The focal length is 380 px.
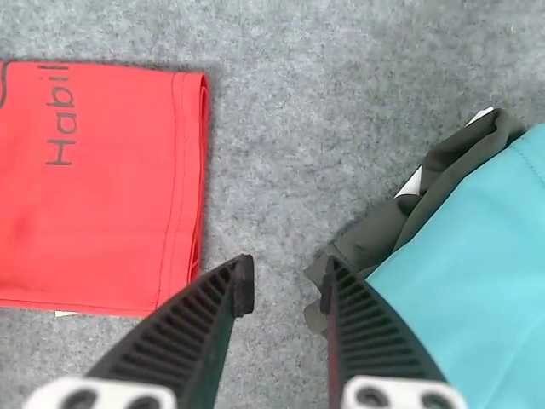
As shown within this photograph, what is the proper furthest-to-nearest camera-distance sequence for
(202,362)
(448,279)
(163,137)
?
(163,137) → (448,279) → (202,362)

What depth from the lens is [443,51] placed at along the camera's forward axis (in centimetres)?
24.2

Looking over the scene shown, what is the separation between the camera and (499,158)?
0.204 meters

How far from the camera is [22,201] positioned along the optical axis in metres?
0.236

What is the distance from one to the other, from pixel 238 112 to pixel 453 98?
0.137 m

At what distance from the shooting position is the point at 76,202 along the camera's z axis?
0.779 ft

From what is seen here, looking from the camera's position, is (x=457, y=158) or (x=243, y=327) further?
(x=243, y=327)

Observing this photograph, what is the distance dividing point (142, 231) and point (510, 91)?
25.0 centimetres

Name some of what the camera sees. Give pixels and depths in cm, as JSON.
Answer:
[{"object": "teal shirt", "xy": [477, 273], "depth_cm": 20.6}]

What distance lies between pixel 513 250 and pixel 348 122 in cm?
11.9

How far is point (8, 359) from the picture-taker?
0.845ft

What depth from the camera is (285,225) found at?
252 millimetres

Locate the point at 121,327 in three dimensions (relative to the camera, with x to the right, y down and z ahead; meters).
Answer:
(-0.107, 0.082, 0.258)

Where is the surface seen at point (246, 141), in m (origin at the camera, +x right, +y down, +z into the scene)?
(-0.022, -0.041, 0.244)

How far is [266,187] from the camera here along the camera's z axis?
0.249 m

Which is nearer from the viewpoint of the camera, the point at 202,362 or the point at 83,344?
the point at 202,362

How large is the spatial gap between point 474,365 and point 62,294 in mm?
244

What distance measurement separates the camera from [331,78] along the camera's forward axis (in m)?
0.240
